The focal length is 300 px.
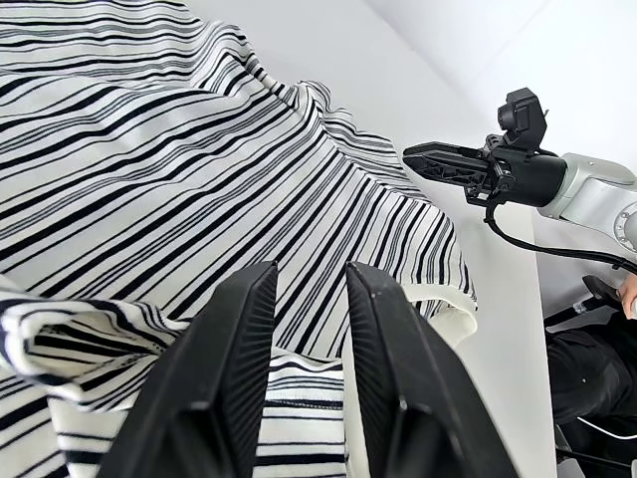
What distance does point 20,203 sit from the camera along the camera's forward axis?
12.2cm

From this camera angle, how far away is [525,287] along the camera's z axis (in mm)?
346

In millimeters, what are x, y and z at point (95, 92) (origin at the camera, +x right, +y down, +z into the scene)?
(-132, -95, 175)

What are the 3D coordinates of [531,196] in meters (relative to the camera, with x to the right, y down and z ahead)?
(0.199, -0.056, 0.286)

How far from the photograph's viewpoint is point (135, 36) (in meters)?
0.21

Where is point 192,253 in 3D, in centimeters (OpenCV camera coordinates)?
(-6.6, -0.1, 15.5)

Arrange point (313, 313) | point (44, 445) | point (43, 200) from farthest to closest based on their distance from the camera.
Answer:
point (313, 313)
point (43, 200)
point (44, 445)

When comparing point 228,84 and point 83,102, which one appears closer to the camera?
point 83,102

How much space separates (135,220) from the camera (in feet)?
0.48

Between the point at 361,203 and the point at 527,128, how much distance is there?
0.514 ft

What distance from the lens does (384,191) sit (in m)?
0.27

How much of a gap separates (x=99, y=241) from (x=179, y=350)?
0.10 metres

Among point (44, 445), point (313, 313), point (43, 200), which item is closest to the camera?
point (44, 445)

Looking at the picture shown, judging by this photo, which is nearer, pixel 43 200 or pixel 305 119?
pixel 43 200

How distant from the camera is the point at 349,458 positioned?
136 mm

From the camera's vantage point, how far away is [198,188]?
0.592 feet

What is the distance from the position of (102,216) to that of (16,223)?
0.096 feet

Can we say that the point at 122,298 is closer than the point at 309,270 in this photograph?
Yes

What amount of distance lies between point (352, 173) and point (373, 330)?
221mm

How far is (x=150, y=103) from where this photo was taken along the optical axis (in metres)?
0.19

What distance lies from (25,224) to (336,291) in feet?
0.50

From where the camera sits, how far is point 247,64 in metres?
0.26

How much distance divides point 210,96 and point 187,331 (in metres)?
0.22
